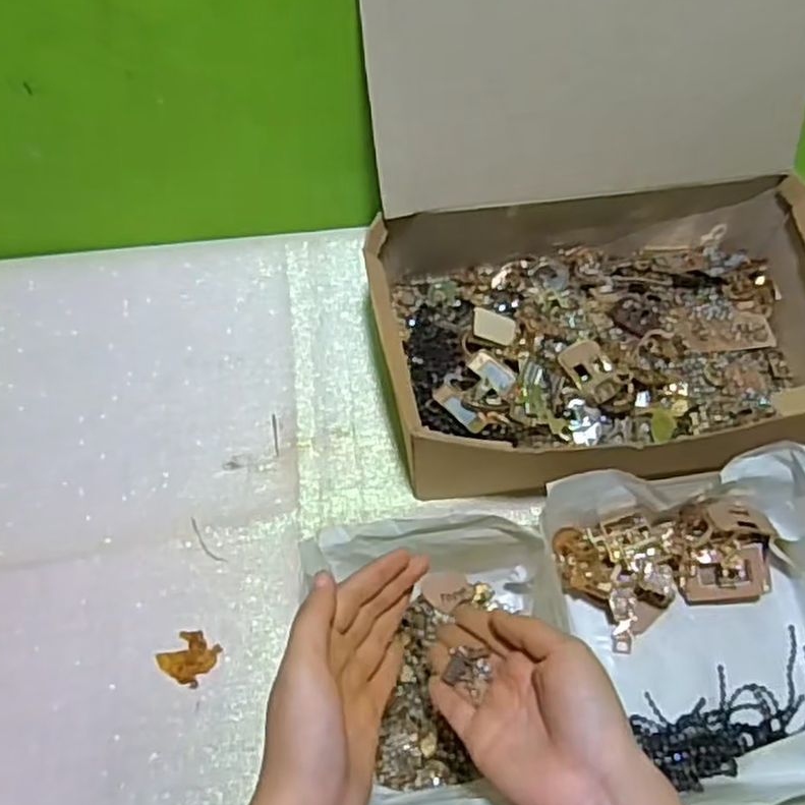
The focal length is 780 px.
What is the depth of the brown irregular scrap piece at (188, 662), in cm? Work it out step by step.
Edges: (164, 674), (204, 635)
Real size ≈ 3.9 cm
Size in the image = sqrt((204 - 164)^2 + (674 - 635)^2) = 56 px
Depth = focal length * real size / size in the image = 780 * 3.9 / 56 = 54.3 cm
